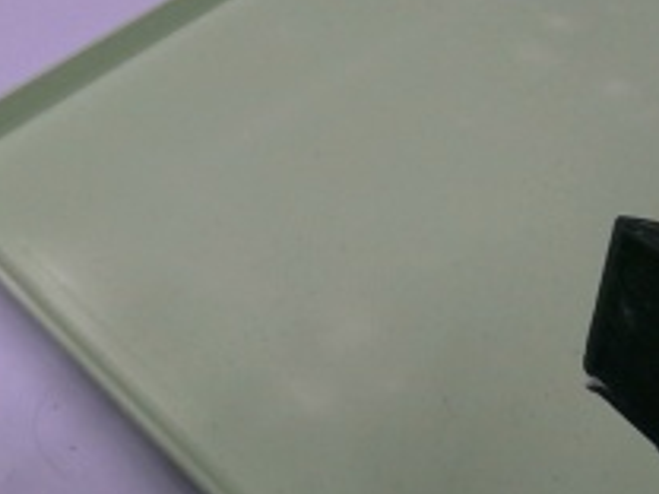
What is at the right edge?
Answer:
It's a black, angular piece that looks like part of the gripper.
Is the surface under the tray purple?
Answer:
Yes, it's light purple.
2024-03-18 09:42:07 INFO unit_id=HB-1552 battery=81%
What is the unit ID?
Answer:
The unit ID is HB-1552.
I need the actual distance from the tray @ (419,99) to point (115,140), not the on-screen one. Report lengths in centimetres.
Answer:
Around 11.1 centimeters.
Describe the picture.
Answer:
A close, slightly blurry view of a pale green tray with raised edges on a light purple surface, with a dark angular piece poking in from the right.
Tell me the distance from the viewpoint to point (502,441). Report lengths in centimetres.
Answer:
That's 17.7 centimeters.
What's the distance from my viewpoint to point (375,14), in centimetres?
Answer:
Depth: 29.4 centimeters.
Give me the direct distance from point (340,327) to point (39,302). Report lengths in centimetres.
Answer:
Around 8.8 centimeters, point to point.
